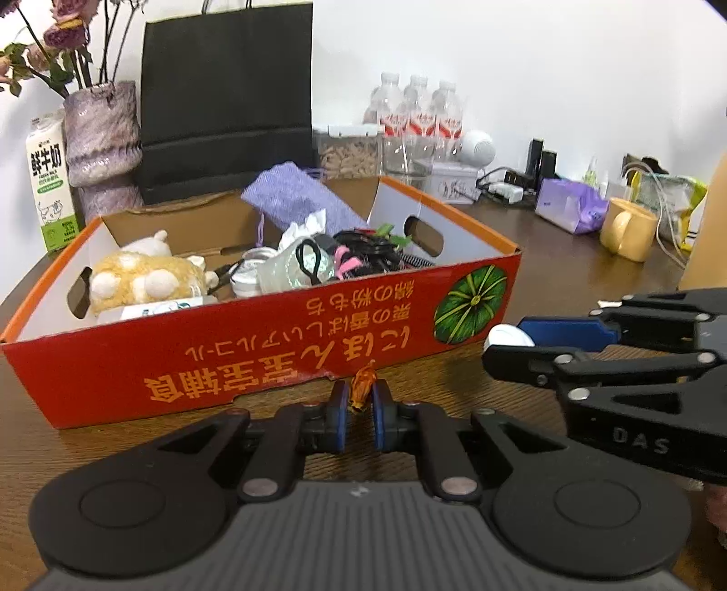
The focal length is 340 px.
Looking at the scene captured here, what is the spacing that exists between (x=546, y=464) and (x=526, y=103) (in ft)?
2.791

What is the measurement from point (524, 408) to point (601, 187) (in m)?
0.840

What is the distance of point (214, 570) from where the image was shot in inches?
1.39

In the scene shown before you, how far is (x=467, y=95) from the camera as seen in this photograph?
1.952ft

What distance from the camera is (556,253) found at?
402 mm

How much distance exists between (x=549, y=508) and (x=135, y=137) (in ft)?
1.909

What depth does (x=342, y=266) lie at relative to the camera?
221mm

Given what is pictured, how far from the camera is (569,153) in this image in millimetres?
751

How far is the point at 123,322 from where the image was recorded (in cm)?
12.9

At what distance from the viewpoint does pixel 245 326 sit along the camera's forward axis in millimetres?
155

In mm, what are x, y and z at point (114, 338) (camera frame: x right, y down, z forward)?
(-117, 16, 129)

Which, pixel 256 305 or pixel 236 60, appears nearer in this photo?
pixel 256 305

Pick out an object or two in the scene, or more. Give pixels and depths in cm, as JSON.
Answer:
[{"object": "yellow mug", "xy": [629, 230], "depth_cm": 39.1}]

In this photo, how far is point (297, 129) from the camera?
1.444ft

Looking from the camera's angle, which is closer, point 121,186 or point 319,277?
point 319,277

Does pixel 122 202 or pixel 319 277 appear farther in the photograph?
pixel 122 202

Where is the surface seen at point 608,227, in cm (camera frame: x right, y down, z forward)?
(39.2, -12.2, 42.4)

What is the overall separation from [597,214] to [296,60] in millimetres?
551
